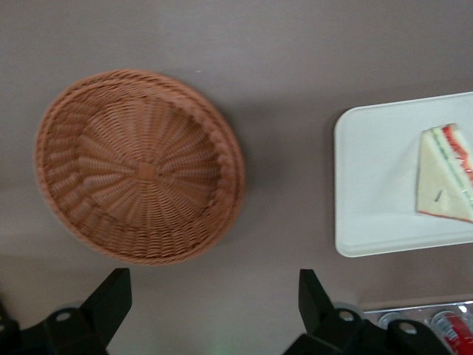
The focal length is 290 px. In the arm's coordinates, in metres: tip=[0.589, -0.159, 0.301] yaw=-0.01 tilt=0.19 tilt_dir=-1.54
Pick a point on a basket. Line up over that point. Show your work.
Basket: pixel (140, 166)
Spot straight below the gripper: (227, 156)
Gap right in the image ≈ -0.135 m
Gap up in the image ≈ -0.024 m
Image right, in the arm's axes = (cos(yaw), sin(yaw)) = (cos(-0.01), sin(-0.01)) = (1.000, -0.010)
Image up, in the arm's axes = (-sin(yaw), cos(yaw)) = (0.010, 1.000)
Move = gap right × image right + gap up × image up = -0.135 × (1.000, -0.010) + (-0.024) × (0.010, 1.000) = (-0.135, -0.023) m
Goal = tip + move = (0.589, -0.159) + (-0.135, -0.023) = (0.454, -0.182) m
Length of the move = √((-0.135)² + (-0.023)²) = 0.137 m
Lined up to begin with (within 0.02 m)? 0.137 ≥ 0.02, so no
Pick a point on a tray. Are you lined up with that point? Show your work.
Tray: pixel (369, 177)
Spot straight below the gripper: (227, 156)
Gap right in the image ≈ 0.228 m
Gap up in the image ≈ -0.051 m
Image right, in the arm's axes = (cos(yaw), sin(yaw)) = (cos(-0.01), sin(-0.01)) = (1.000, -0.010)
Image up, in the arm's axes = (-sin(yaw), cos(yaw)) = (0.010, 1.000)
Move = gap right × image right + gap up × image up = 0.228 × (1.000, -0.010) + (-0.051) × (0.010, 1.000) = (0.227, -0.053) m
Goal = tip + move = (0.589, -0.159) + (0.227, -0.053) = (0.816, -0.212) m
Length of the move = √(0.227² + (-0.053)²) = 0.233 m
Lined up (within 0.02 m)? 0.233 ≥ 0.02, so no
